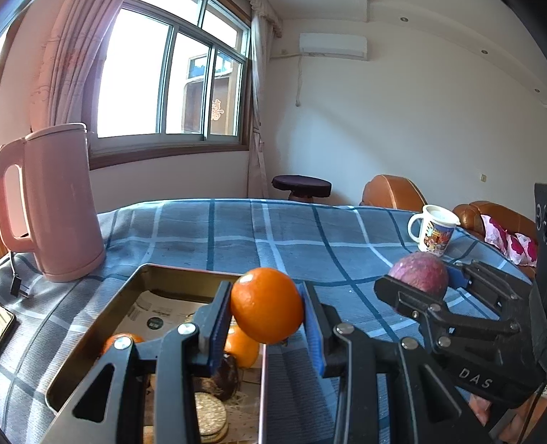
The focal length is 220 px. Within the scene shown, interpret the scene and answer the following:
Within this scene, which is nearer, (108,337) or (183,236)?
(108,337)

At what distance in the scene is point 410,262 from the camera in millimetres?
129

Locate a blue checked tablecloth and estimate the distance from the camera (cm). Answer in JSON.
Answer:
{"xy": [272, 234], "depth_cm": 39.2}

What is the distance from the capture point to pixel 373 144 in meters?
2.193

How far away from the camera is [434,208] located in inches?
16.79

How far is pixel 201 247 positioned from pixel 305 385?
10.34 inches

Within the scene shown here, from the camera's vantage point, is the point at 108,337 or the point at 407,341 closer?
the point at 407,341

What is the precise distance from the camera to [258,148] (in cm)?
235.2

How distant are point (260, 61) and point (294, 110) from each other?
72.7 centimetres

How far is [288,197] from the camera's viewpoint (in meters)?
2.262

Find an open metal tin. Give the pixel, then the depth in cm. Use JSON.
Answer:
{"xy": [93, 327], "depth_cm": 12.0}

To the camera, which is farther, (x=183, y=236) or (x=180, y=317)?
(x=183, y=236)

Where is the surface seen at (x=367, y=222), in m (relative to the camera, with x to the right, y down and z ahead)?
(0.210, -0.001, 0.457)

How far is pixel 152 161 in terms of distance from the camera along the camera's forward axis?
3.788 feet

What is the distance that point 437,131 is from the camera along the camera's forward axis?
1.851 m

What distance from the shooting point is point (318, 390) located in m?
0.140

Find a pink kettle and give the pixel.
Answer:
(53, 201)

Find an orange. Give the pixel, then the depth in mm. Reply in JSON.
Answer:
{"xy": [267, 305], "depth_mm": 93}

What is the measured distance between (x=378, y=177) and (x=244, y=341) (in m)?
1.737

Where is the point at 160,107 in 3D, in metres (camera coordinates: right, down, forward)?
(-0.734, -0.764, 1.169)

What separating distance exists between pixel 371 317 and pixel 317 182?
6.709 ft
